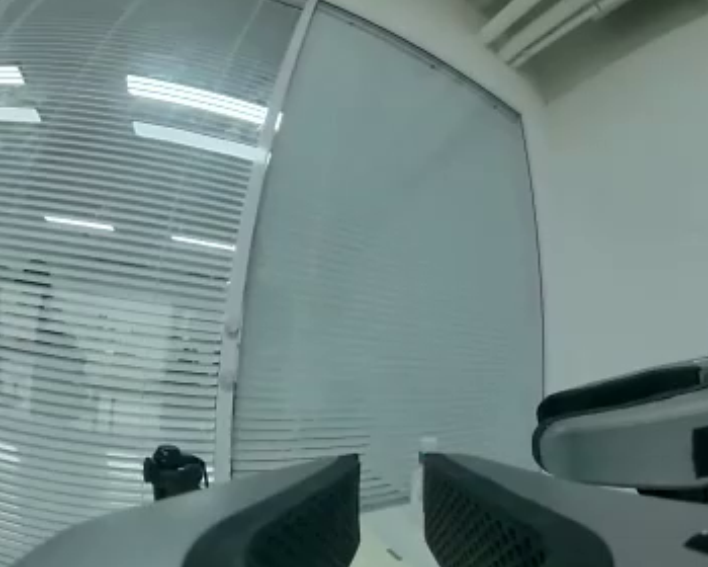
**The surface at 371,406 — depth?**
74.8 cm

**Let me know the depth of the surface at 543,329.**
114.4 cm

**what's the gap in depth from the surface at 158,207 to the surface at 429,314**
26.0 cm

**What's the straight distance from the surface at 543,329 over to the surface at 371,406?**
87.0 cm

